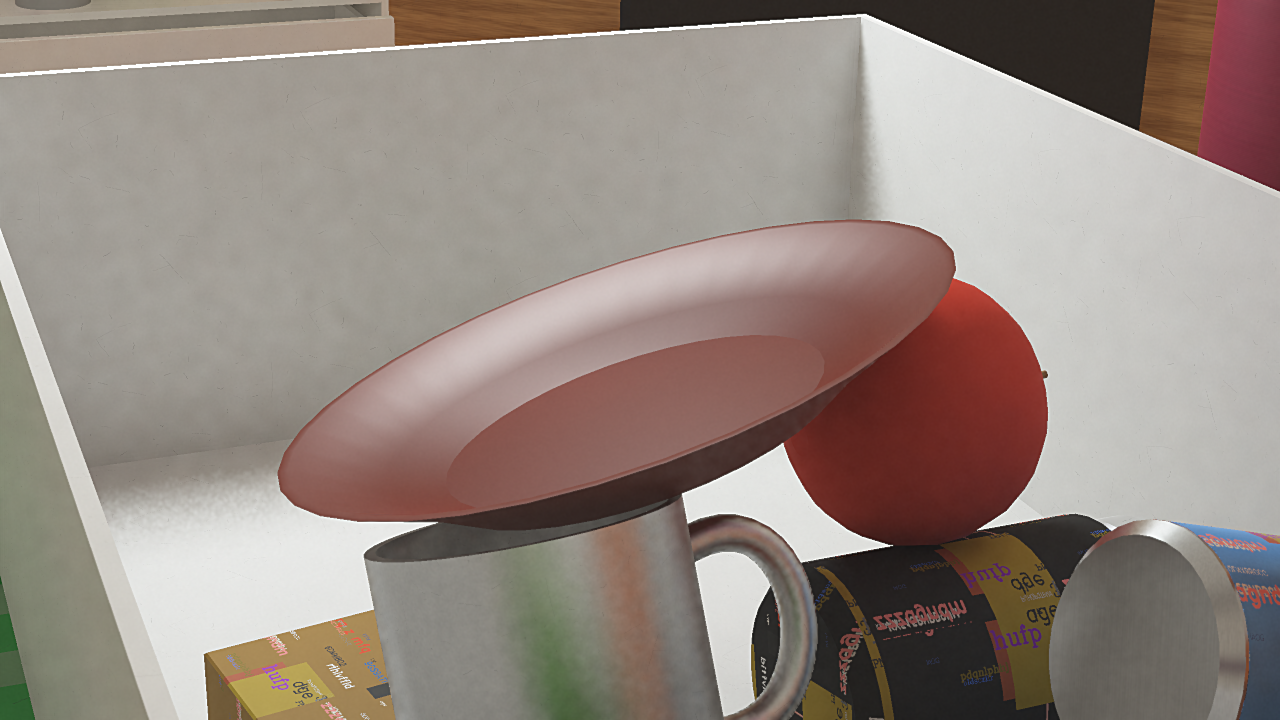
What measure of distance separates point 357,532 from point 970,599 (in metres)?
0.28

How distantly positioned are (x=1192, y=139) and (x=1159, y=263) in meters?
2.29

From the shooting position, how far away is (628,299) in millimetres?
615

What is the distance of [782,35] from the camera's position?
873 millimetres

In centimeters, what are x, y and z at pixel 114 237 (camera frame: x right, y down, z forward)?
(-21.0, -4.9, 78.9)

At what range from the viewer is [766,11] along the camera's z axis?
7.913 feet

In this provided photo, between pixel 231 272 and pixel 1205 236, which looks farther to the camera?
pixel 231 272

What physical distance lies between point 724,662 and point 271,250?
26.9 cm

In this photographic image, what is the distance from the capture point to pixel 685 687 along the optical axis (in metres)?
0.47

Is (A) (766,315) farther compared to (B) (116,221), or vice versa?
(B) (116,221)

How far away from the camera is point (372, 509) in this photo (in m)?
0.50

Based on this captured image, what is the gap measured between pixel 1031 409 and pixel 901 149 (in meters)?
0.32

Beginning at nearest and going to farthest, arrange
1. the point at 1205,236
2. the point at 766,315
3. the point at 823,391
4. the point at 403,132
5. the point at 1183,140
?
1. the point at 823,391
2. the point at 766,315
3. the point at 1205,236
4. the point at 403,132
5. the point at 1183,140

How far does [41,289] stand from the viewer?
785 millimetres

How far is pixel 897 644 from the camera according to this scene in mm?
560

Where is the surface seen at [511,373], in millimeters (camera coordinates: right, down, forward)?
(-39, 4, 600)

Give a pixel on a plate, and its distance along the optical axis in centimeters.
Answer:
(620, 380), 57.9 centimeters

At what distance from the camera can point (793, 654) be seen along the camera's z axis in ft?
1.72
